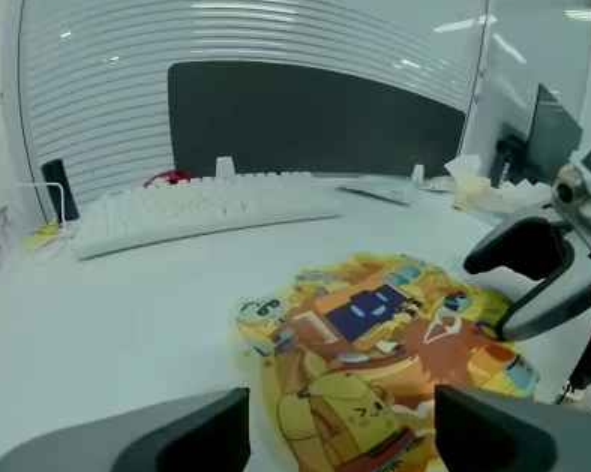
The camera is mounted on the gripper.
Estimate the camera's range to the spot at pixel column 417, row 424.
~8.1 cm

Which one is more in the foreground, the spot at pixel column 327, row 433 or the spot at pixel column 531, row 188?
the spot at pixel column 327, row 433

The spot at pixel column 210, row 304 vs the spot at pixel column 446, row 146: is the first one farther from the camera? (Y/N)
N

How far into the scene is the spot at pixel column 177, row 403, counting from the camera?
~6.7 cm

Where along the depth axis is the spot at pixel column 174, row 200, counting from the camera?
~31.7 cm

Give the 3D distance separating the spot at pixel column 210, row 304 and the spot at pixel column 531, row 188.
~65.3 cm

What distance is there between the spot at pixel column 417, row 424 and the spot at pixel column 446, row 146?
~79.7 cm

